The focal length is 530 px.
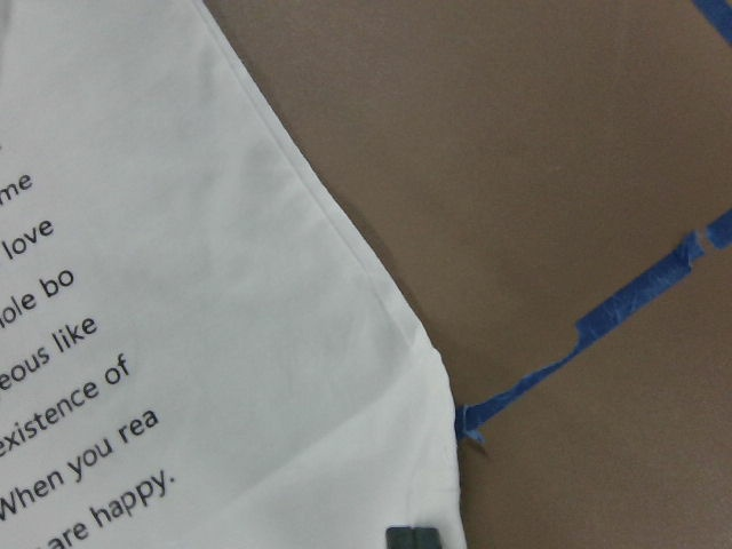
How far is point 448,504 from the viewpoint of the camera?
180 mm

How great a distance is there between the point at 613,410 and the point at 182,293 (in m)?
0.17

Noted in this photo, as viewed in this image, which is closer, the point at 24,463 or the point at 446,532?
the point at 446,532

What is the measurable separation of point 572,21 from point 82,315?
22.8cm

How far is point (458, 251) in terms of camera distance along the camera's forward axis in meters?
0.20

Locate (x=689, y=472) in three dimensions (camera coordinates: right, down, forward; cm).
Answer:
(11.5, 7.2, 18.9)

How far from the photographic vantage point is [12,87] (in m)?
0.23

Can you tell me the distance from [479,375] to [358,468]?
57mm

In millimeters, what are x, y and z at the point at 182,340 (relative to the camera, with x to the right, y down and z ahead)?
(-73, 26, 208)

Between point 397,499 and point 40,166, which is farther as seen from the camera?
point 40,166

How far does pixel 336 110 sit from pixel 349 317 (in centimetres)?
8.4

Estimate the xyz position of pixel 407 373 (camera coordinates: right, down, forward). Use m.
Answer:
(0.015, 0.038, 0.198)

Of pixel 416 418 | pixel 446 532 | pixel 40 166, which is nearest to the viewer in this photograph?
pixel 446 532

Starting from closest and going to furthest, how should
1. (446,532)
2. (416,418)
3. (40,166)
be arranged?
(446,532)
(416,418)
(40,166)

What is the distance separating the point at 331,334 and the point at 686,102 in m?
0.16

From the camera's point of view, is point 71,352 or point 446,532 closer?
point 446,532

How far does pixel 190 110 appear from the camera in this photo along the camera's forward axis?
217 mm

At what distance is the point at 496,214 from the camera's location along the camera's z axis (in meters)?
0.20

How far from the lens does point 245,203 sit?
0.21 metres

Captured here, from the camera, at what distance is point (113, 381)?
208 millimetres

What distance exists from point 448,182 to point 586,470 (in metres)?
0.12

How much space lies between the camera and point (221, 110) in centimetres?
21.6

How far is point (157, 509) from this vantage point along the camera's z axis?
0.663ft
